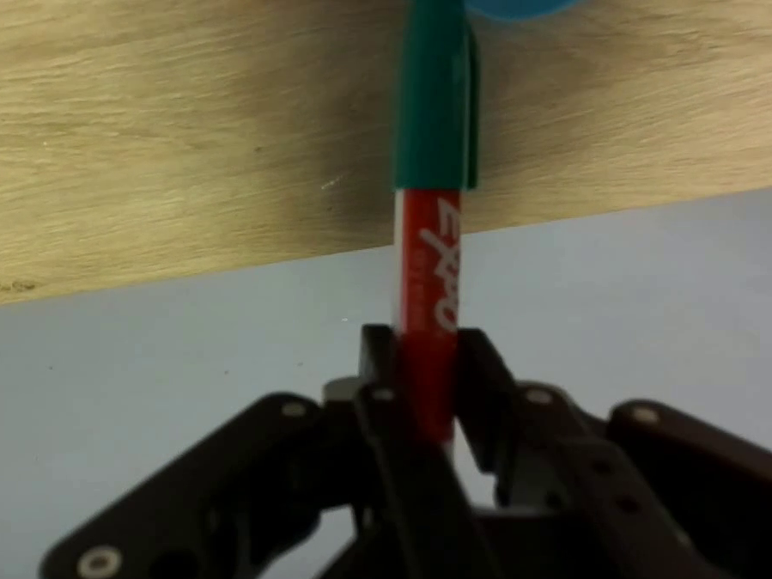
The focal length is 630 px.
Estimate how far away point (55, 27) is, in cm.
24.2
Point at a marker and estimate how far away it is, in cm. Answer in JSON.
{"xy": [440, 71], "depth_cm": 15.4}
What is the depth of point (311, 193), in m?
0.316
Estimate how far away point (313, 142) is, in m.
0.291
